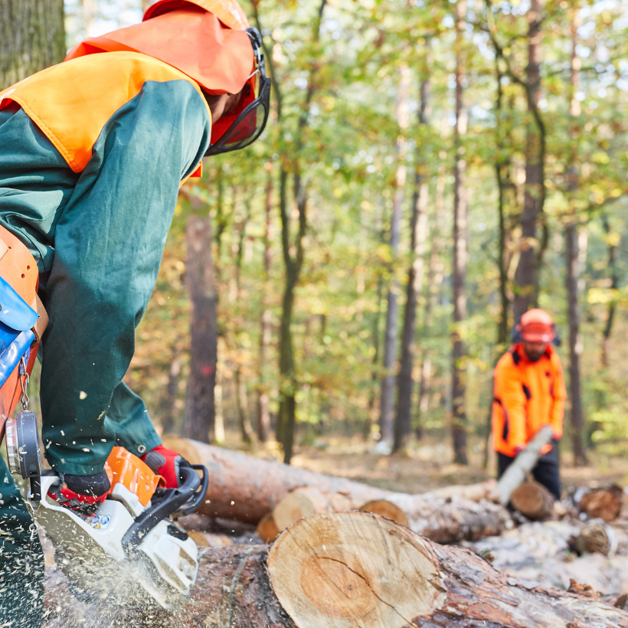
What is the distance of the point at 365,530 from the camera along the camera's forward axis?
5.97 ft

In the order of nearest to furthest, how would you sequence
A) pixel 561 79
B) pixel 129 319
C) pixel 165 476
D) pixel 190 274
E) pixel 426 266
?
pixel 129 319 < pixel 165 476 < pixel 190 274 < pixel 561 79 < pixel 426 266

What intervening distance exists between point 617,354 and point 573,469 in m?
11.5

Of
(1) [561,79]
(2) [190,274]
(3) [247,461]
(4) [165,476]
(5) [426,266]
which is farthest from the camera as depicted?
(5) [426,266]

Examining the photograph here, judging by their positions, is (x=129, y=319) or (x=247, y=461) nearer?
(x=129, y=319)

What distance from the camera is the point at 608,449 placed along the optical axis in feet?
69.8

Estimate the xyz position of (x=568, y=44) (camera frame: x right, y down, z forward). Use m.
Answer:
(7.09, -7.54, 17.10)

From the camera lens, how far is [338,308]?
1665 cm

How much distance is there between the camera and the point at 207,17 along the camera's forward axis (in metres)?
1.75

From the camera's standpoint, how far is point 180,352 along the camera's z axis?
14773 millimetres

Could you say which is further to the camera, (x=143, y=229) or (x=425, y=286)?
(x=425, y=286)

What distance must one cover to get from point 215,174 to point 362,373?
8400 mm

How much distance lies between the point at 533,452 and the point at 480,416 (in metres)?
21.8

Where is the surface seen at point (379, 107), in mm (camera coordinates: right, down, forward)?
(2476, -7879, 22933)

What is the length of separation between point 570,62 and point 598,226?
28.1ft

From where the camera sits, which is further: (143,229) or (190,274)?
(190,274)

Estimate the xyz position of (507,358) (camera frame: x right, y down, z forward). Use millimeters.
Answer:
(1886, 441, 5911)

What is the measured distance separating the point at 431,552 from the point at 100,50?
1773mm

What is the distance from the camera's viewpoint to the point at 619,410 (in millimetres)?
18590

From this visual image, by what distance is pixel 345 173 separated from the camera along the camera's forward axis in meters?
8.17

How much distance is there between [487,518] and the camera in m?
4.34

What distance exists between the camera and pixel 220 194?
13116mm

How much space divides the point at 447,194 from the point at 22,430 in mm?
25923
